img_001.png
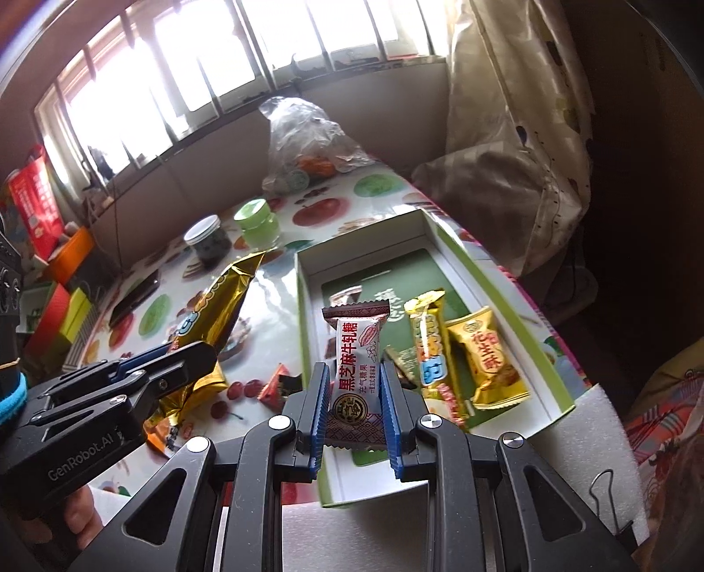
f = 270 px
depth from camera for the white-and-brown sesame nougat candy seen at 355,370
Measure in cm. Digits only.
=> 11.3
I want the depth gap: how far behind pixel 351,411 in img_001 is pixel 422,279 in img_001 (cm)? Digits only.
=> 14.3
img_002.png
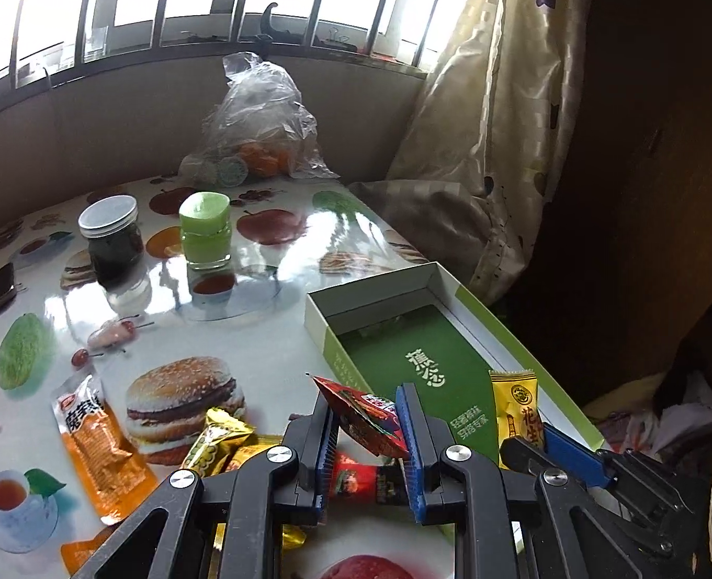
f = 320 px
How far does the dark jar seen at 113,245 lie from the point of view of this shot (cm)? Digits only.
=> 25.6
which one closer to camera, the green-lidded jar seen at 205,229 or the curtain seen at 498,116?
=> green-lidded jar
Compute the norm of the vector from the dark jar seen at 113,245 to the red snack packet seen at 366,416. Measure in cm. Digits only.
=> 30.8
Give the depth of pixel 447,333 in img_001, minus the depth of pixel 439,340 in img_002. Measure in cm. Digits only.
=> -10.8
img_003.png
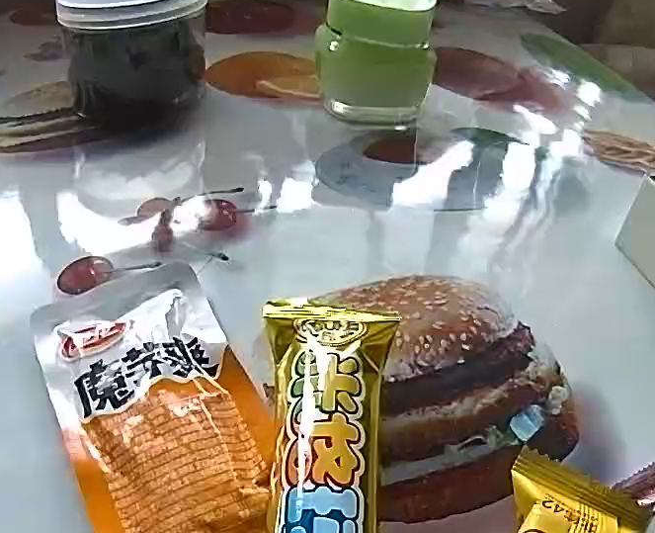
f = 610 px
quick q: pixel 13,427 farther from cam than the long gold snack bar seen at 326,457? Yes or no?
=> Yes
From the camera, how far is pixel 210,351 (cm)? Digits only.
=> 16.4
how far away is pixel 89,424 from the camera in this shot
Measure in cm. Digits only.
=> 14.3
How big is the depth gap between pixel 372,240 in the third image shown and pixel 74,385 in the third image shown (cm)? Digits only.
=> 6.5
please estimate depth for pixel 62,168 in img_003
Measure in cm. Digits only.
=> 23.7
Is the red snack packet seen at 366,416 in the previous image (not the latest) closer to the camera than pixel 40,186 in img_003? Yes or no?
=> Yes
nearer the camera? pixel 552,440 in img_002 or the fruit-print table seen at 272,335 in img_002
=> pixel 552,440 in img_002
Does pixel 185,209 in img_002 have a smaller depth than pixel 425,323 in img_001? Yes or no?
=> No
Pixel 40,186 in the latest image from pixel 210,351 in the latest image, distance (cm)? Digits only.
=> 12.0
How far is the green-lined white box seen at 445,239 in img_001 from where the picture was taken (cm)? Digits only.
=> 24.3
